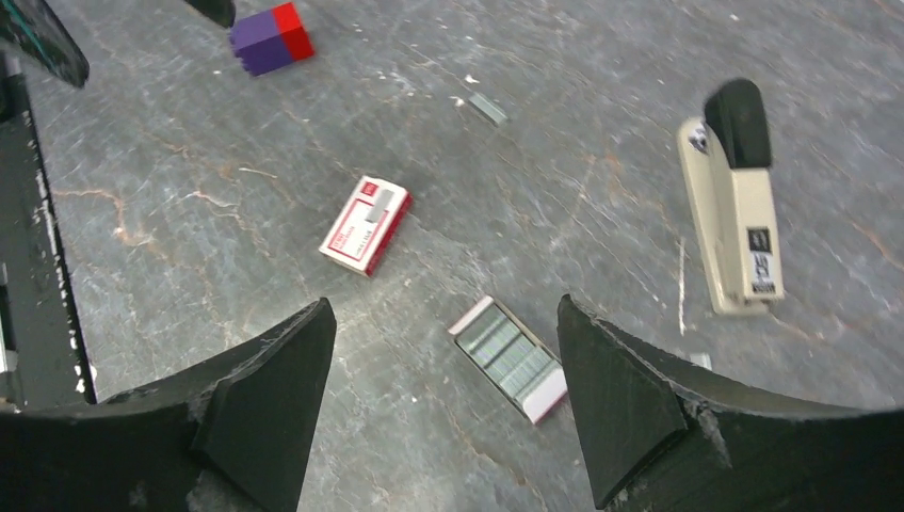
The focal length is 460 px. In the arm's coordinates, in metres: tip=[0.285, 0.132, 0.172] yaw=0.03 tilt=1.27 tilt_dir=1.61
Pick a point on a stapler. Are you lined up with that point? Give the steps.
Stapler: at (723, 138)
Going straight down, the gripper lands at: (457, 376)
Gap right in the image ≈ 0.174 m
Gap up in the image ≈ 0.141 m
Image right, in the arm's axes = (cos(yaw), sin(yaw)) = (cos(0.03), sin(0.03)) = (1.000, 0.030)
Image up, in the arm's axes = (-sin(yaw), cos(yaw)) = (-0.030, 1.000)
Move = gap right × image right + gap up × image up = 0.174 × (1.000, 0.030) + 0.141 × (-0.030, 1.000) = (0.170, 0.146) m
Target = tip + move = (0.285, 0.132) + (0.170, 0.146) = (0.455, 0.278) m
Length of the move = √(0.170² + 0.146²) = 0.224 m
Lined up (within 0.02 m)? 0.224 ≥ 0.02, so no
